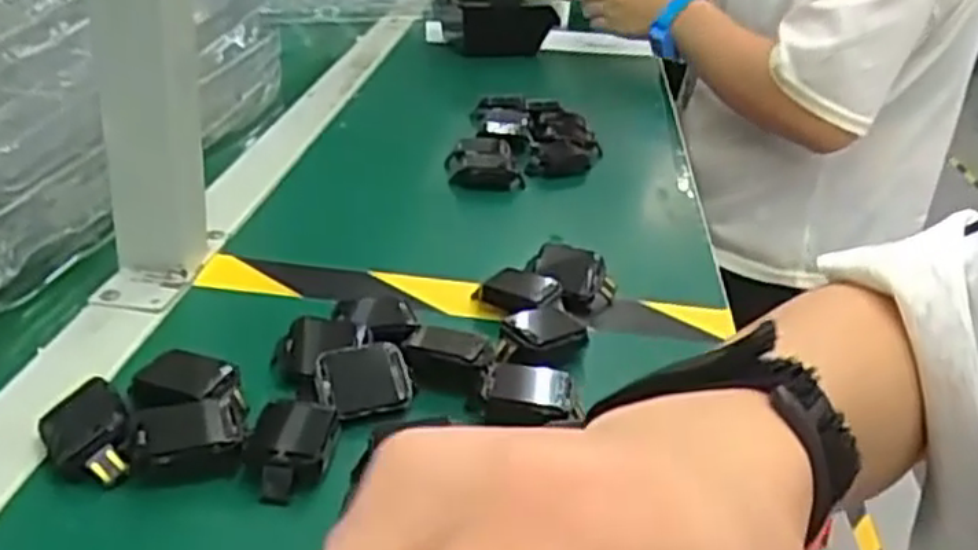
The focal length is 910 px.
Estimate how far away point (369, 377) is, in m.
0.404
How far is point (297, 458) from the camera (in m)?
0.357
